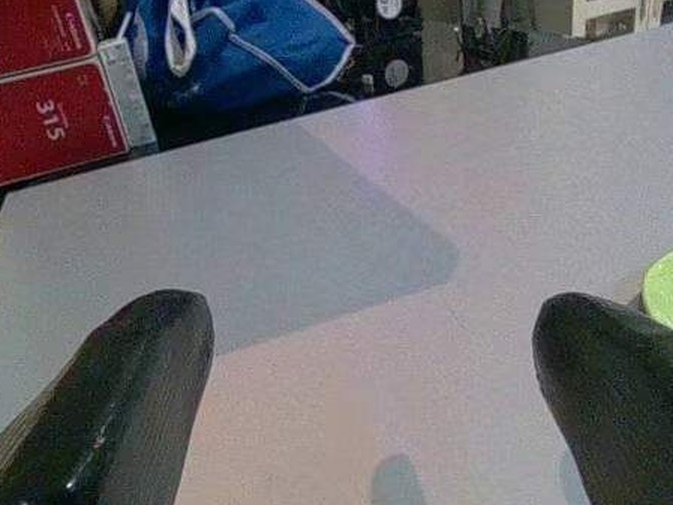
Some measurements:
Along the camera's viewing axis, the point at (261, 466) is 9.4 in out.
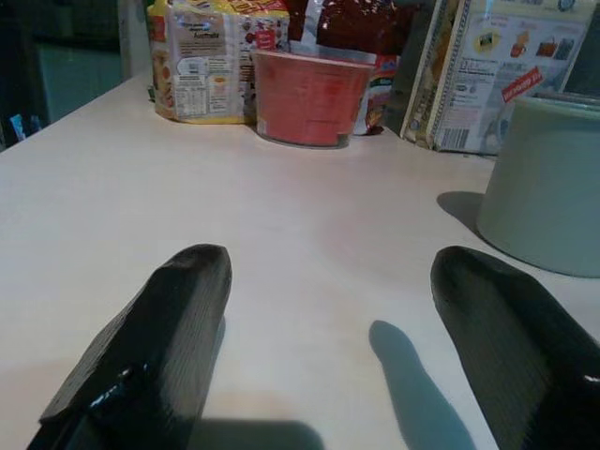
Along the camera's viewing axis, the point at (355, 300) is 6.1 in out.
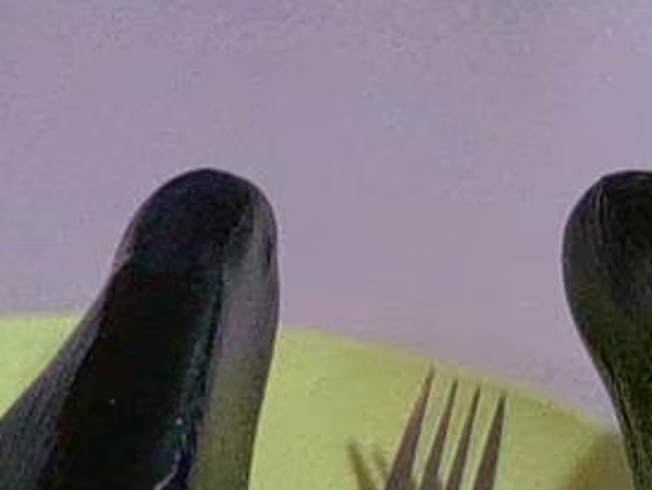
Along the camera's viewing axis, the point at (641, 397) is 3.5 in out.
